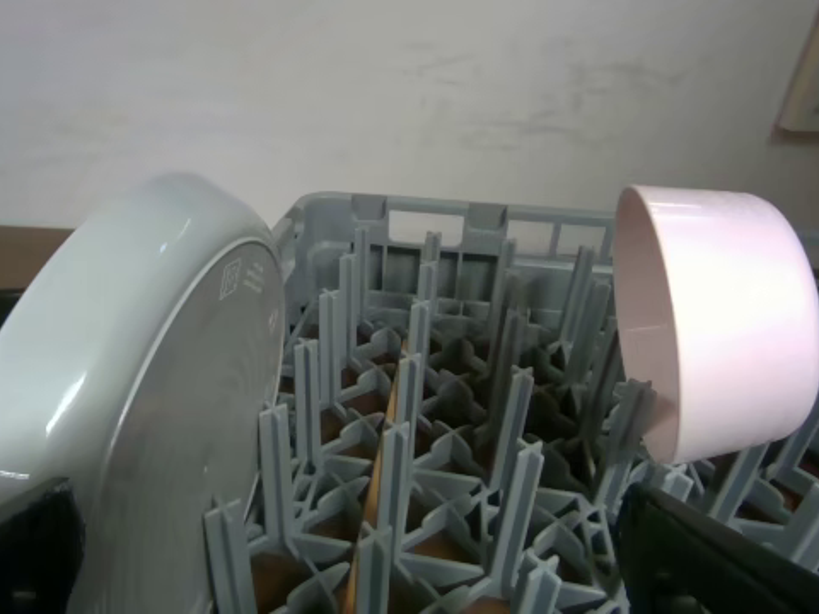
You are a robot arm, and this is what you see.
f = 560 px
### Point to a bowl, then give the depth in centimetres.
(720,318), 18.8 centimeters

